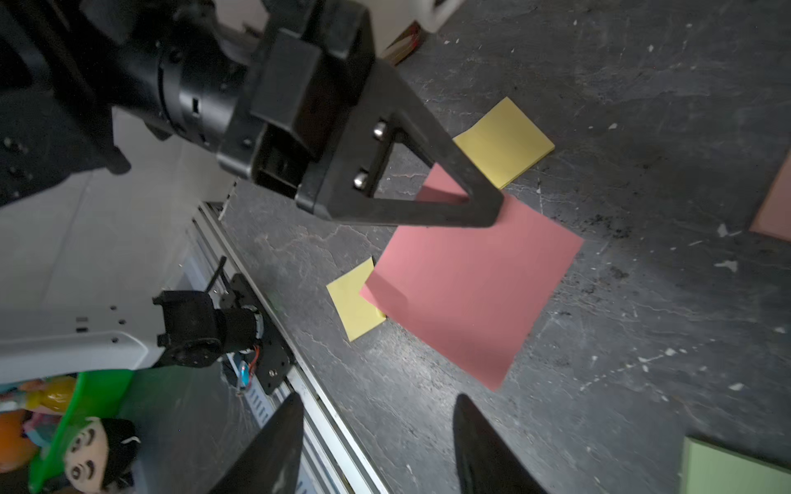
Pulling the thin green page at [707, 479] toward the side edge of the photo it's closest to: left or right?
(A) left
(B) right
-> B
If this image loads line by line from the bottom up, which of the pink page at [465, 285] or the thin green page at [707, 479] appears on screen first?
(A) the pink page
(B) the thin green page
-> B
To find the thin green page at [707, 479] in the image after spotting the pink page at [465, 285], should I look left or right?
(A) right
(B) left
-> A
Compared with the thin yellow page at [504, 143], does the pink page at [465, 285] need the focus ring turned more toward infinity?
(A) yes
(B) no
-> B
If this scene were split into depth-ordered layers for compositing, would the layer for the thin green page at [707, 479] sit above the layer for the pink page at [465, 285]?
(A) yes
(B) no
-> B
